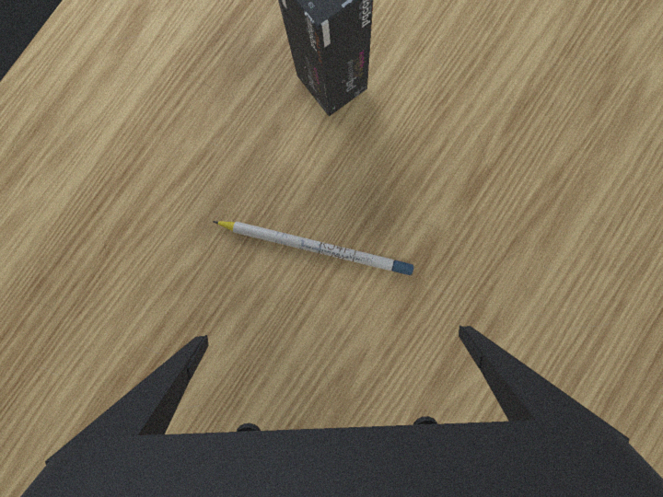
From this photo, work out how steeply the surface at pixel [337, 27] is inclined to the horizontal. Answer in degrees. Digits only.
90
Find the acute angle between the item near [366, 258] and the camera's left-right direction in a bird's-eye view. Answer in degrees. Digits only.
14
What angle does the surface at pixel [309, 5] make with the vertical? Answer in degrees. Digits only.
90
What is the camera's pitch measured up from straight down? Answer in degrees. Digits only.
8
